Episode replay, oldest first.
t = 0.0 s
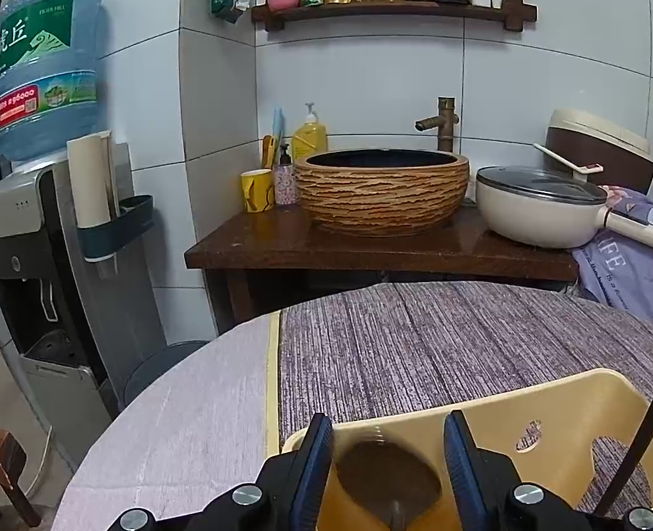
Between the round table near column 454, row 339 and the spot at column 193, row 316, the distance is 0.711 m.
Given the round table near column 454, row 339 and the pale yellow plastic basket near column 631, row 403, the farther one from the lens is the round table.
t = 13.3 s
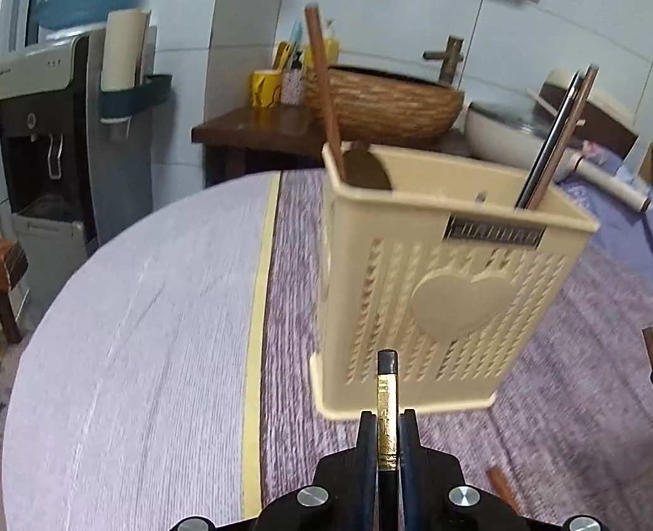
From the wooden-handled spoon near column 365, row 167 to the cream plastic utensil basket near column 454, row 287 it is 0.080 m.
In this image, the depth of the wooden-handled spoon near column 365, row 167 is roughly 0.206 m.
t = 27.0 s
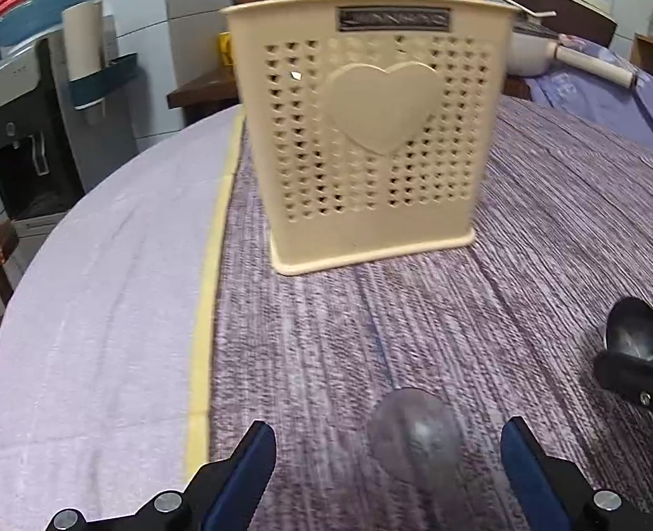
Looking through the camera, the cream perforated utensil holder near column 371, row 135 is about 0.188 m away.
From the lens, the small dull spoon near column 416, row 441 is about 0.145 m away.
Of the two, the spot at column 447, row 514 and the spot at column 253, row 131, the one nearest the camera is the spot at column 447, row 514.
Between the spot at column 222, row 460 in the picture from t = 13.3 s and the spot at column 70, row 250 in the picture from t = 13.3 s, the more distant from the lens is the spot at column 70, row 250 in the picture from t = 13.3 s.
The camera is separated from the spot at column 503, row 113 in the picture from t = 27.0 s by 0.482 m.
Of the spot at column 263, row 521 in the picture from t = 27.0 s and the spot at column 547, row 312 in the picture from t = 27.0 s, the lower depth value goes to the spot at column 263, row 521 in the picture from t = 27.0 s.
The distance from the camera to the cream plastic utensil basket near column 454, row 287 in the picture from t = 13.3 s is 0.181 m.
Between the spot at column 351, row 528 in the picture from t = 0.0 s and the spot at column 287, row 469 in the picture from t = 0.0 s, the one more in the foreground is the spot at column 287, row 469 in the picture from t = 0.0 s.
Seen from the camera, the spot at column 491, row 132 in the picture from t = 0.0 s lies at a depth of 0.986 m.
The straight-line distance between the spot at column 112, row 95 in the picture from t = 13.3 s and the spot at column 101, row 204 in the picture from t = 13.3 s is 0.259 m.
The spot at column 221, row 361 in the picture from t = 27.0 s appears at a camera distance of 0.190 m.
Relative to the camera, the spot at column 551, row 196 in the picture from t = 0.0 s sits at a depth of 0.603 m.
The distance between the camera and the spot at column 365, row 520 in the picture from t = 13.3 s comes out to 0.069 m.
